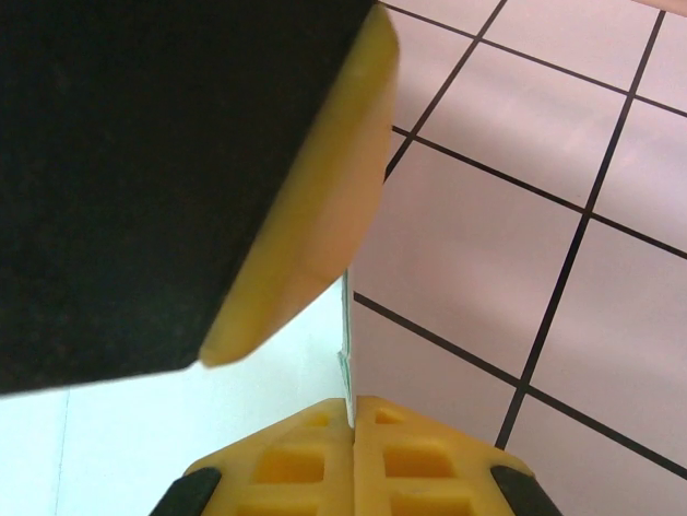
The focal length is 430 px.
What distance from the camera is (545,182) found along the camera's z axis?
0.747 ft

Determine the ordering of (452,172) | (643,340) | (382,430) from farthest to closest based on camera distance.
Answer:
1. (452,172)
2. (643,340)
3. (382,430)

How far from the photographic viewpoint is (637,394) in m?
0.18

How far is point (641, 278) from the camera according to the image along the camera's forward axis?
0.662ft

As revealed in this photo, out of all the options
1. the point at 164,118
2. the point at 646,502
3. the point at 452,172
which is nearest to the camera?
the point at 164,118

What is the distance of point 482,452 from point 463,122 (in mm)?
215

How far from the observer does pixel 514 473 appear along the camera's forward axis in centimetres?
6.1

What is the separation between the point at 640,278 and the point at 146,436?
21.7 centimetres

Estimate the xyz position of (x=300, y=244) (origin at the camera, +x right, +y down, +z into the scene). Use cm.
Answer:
(-0.4, -0.1, 3.8)

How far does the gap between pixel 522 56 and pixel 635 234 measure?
0.14m

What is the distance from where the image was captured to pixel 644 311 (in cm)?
19.4

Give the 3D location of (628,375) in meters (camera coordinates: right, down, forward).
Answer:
(0.120, 0.049, 0.180)

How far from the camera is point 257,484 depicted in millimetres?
60

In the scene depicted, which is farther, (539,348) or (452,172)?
(452,172)

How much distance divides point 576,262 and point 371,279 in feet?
0.32

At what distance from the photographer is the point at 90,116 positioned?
0.086 ft

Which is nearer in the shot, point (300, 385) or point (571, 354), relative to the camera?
point (300, 385)

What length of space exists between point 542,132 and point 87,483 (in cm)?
26.4

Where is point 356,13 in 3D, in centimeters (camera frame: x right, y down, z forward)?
(0.1, -1.9, 3.4)

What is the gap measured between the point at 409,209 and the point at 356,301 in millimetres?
57

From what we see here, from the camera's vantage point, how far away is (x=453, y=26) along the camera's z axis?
0.29 meters

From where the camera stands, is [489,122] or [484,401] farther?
[489,122]

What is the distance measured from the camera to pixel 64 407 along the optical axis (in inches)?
5.50
